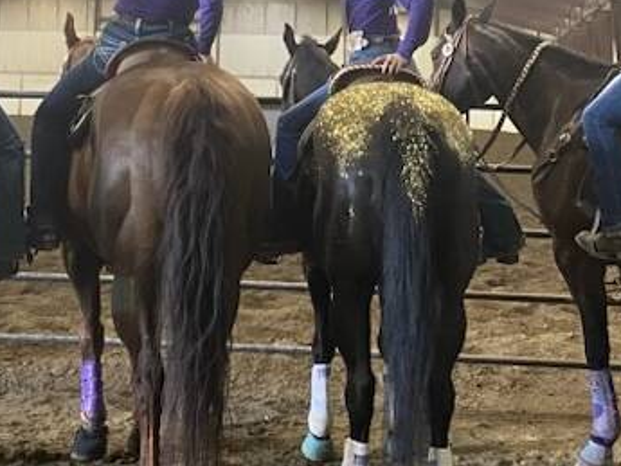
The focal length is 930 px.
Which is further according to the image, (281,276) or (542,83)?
(281,276)

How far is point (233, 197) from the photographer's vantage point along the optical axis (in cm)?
332

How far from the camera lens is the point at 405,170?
321cm

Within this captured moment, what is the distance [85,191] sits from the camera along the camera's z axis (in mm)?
3786

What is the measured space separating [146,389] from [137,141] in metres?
0.87

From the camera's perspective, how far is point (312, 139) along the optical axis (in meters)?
3.55

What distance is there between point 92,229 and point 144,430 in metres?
0.78

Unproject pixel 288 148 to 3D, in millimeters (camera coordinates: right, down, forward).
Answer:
(-94, -376, 4096)

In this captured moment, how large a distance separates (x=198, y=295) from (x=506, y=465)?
1973mm

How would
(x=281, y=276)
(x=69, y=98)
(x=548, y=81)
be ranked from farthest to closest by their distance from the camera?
(x=281, y=276), (x=548, y=81), (x=69, y=98)

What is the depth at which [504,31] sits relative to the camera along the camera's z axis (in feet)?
16.5

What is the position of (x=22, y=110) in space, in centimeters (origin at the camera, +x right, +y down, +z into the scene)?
(-1146, -492, 3725)

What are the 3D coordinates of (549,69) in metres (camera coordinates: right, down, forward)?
(1.29, -0.88, 4.91)

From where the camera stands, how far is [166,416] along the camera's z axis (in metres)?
3.27

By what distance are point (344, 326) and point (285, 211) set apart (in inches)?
28.5

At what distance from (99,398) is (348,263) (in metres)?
1.78

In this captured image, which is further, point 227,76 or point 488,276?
point 488,276

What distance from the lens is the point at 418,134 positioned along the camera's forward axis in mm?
3288

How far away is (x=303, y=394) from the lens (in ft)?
18.5

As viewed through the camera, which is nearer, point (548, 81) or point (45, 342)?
point (548, 81)

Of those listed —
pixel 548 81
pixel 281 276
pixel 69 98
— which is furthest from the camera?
pixel 281 276

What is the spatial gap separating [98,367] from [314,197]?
5.19 ft

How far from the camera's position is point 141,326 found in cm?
336
